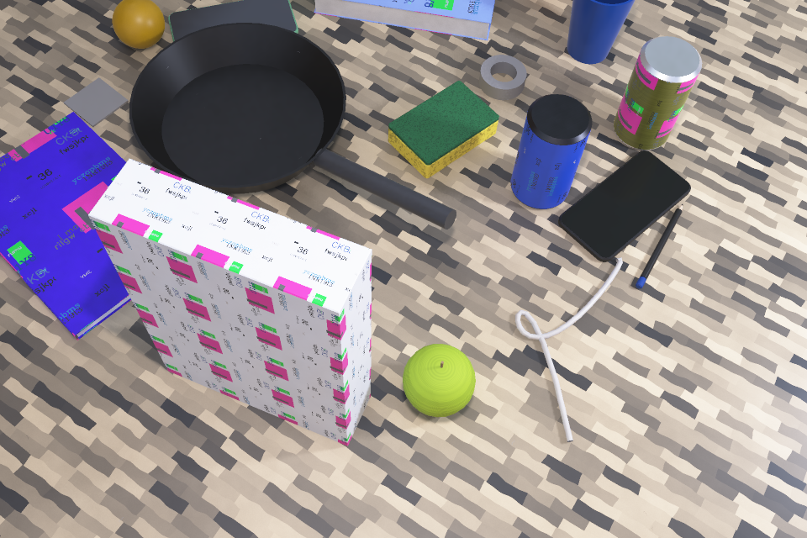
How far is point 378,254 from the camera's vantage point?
909 mm

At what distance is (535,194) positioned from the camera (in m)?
0.92

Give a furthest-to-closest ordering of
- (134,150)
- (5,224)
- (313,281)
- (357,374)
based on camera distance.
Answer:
(134,150), (5,224), (357,374), (313,281)

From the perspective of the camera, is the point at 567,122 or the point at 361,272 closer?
the point at 361,272

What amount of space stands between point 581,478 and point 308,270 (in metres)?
0.37

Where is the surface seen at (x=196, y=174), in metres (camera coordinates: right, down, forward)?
(-0.231, -0.105, 0.948)

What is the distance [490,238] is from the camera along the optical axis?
3.033ft

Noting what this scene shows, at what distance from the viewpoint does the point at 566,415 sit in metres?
0.82

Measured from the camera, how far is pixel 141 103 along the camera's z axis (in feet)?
3.14

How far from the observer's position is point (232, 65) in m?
1.03

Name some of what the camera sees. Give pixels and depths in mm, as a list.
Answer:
- ball [139,23]: 996 mm
- pen [659,247]: 917 mm

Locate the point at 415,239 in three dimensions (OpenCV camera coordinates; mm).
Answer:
(13, -31, 920)

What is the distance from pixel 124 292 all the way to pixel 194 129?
0.22 m

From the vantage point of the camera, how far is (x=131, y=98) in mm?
946

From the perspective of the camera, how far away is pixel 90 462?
786mm

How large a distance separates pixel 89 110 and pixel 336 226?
330 mm

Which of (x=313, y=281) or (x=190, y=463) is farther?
(x=190, y=463)

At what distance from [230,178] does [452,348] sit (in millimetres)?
331
